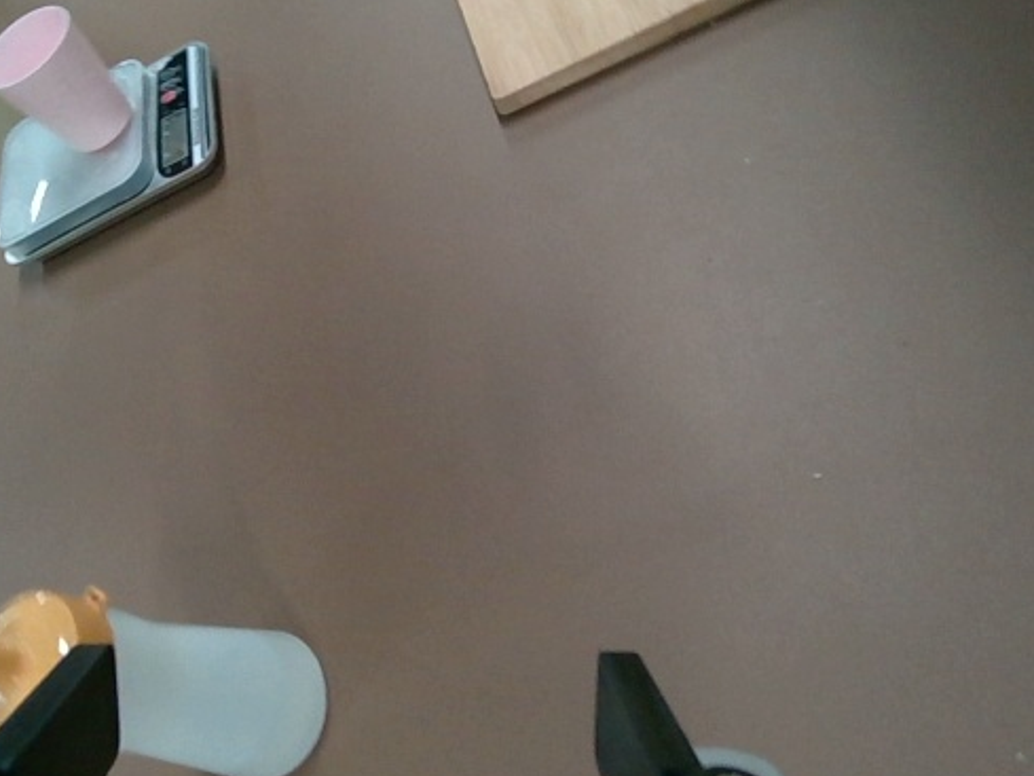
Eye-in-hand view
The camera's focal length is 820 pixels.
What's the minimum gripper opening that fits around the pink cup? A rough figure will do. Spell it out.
Six centimetres.
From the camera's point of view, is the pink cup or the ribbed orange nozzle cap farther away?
The pink cup.
